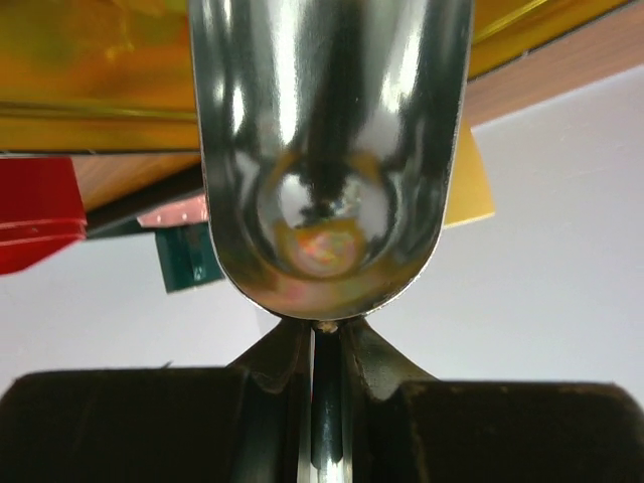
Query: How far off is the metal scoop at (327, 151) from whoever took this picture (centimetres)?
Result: About 9 centimetres
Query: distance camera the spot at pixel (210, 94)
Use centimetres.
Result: About 9 centimetres
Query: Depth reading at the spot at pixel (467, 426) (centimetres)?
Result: About 3 centimetres
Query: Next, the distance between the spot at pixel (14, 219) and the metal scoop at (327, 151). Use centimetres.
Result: About 16 centimetres
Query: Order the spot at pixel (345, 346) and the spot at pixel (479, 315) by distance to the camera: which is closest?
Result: The spot at pixel (345, 346)
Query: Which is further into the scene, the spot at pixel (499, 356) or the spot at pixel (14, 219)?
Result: The spot at pixel (499, 356)
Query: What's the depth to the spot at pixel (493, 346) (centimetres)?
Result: About 51 centimetres
